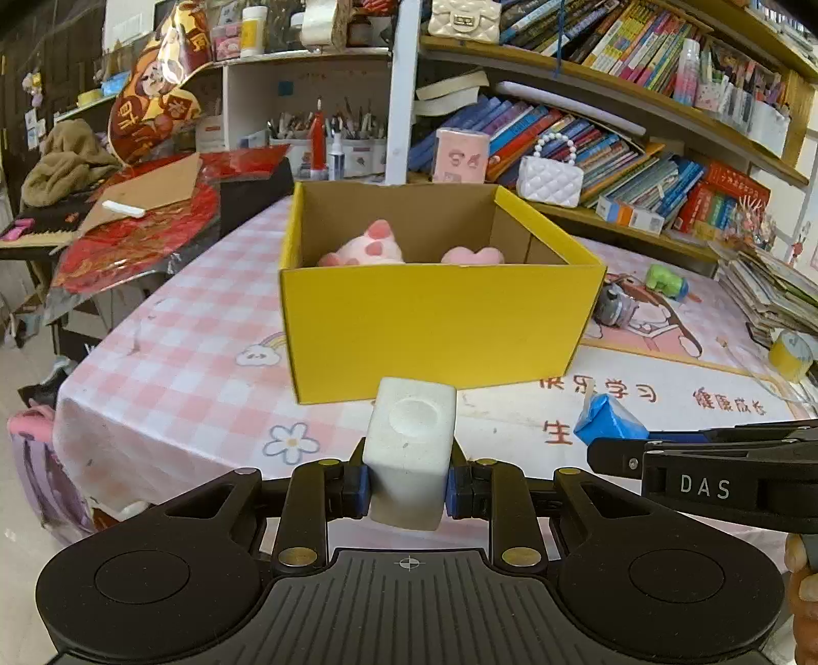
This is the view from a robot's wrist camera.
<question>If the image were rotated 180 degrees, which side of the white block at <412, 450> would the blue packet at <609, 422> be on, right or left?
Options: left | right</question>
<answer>left</answer>
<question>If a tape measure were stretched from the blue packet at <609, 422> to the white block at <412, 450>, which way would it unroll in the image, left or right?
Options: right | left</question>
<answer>left</answer>
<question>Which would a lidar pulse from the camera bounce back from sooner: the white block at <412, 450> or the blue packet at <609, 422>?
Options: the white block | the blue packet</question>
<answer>the white block</answer>
